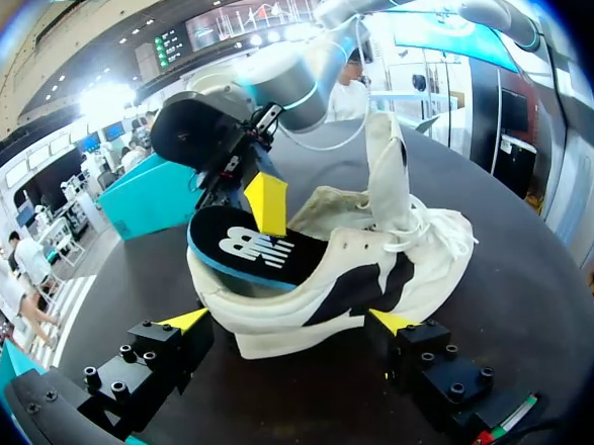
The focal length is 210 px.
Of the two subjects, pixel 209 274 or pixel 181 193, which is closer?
pixel 209 274

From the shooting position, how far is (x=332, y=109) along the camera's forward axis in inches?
48.01

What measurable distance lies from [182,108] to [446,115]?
2285 millimetres

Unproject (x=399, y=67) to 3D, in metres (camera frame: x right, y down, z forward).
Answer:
(2.021, -3.068, 3.023)

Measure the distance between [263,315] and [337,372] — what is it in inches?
3.58

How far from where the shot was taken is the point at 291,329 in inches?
5.85

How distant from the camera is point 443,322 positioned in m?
0.159

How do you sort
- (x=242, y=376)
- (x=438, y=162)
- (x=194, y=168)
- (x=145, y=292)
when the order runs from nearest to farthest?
(x=242, y=376) < (x=194, y=168) < (x=145, y=292) < (x=438, y=162)

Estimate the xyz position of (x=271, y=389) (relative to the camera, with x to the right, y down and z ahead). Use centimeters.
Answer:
(-2.1, 14.7, 14.6)

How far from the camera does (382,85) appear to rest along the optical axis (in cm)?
398.5

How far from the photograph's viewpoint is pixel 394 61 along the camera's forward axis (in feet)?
10.056

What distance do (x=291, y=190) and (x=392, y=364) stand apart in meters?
0.385

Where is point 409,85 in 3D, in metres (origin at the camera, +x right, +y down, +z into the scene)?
(2.132, -2.609, 3.024)

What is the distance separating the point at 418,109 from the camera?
3.151 m

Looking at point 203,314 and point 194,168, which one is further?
point 194,168

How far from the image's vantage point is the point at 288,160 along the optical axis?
582 millimetres

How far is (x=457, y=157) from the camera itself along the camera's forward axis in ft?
1.433

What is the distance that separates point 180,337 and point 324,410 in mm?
142

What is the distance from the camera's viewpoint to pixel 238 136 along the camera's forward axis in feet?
0.558

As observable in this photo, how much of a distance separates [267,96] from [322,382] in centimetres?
33.2

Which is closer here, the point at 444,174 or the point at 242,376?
the point at 242,376

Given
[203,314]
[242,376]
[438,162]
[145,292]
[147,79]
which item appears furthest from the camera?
[147,79]

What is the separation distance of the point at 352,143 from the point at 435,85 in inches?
132.40
